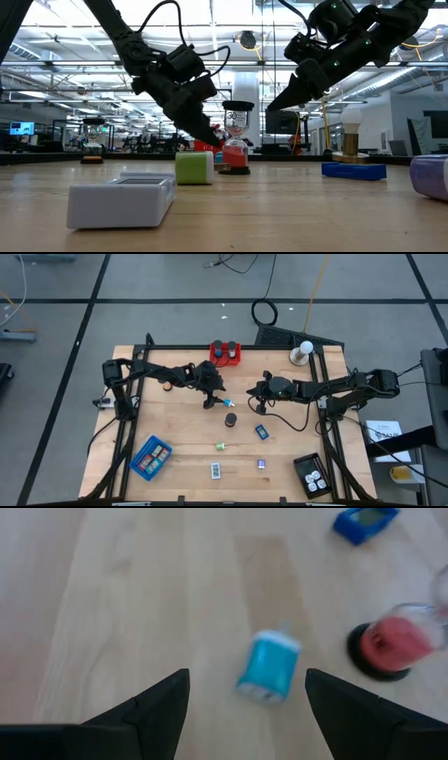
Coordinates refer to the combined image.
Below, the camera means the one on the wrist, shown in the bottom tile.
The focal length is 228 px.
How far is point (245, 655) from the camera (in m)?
0.157
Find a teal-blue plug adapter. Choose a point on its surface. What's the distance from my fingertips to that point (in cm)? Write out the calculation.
Where the fingertips would meet: pixel (246, 676), depth ≈ 11.0 cm
Teal-blue plug adapter: pixel (269, 667), depth ≈ 12.3 cm
Ahead = object depth − fingertip depth = 12.3 − 11.0 = 1.3 cm
Right of the fingertips ≈ 1.4 cm
Down from the fingertips ≈ -0.2 cm
Distance = √(ahead² + right² + down²) = √(1.3² + 1.4² + (-0.2)²) = 1.9 cm
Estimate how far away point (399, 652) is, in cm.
13.5
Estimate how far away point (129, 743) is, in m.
0.055
